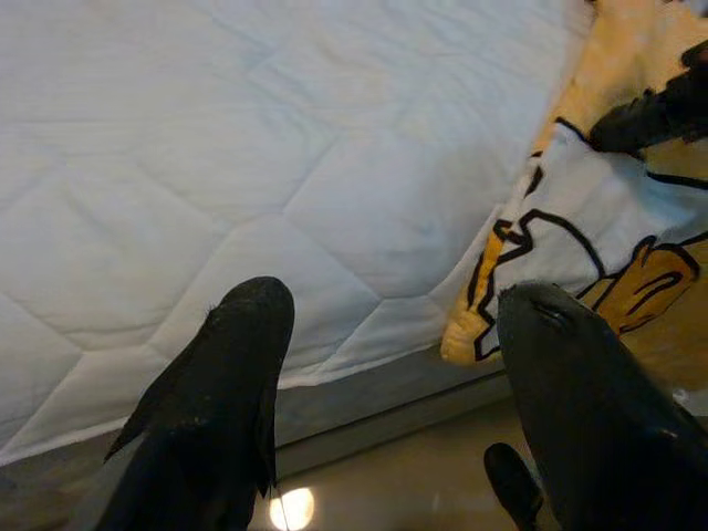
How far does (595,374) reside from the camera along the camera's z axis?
67mm

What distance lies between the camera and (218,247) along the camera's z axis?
28.4 cm

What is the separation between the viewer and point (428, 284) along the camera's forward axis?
0.315 m

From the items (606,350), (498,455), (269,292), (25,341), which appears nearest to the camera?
(606,350)

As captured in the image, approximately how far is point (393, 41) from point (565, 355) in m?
0.354

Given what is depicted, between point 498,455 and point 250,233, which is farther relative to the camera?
point 498,455

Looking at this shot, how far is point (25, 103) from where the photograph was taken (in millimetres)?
316

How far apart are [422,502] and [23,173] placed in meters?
0.773

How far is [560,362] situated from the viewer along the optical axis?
0.074 meters

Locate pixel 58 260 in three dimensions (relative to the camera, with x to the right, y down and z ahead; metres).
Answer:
(-0.178, -0.004, 0.268)

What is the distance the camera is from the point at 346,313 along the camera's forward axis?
30.5 cm

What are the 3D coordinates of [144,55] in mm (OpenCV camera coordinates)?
(-164, -164, 347)

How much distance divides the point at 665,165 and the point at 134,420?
0.372 metres

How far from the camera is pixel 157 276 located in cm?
27.5

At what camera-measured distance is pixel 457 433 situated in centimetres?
83.6

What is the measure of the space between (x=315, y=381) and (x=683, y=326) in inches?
13.48

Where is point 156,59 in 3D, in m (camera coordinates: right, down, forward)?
(-0.154, -0.161, 0.345)

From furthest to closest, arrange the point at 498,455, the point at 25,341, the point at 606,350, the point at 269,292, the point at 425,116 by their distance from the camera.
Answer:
the point at 498,455, the point at 425,116, the point at 25,341, the point at 269,292, the point at 606,350

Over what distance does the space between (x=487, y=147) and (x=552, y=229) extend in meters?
0.075

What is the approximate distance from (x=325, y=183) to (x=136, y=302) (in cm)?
14.1

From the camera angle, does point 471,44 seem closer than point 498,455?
Yes

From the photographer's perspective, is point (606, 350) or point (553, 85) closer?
point (606, 350)

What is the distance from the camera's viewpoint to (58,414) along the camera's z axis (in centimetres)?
26.6
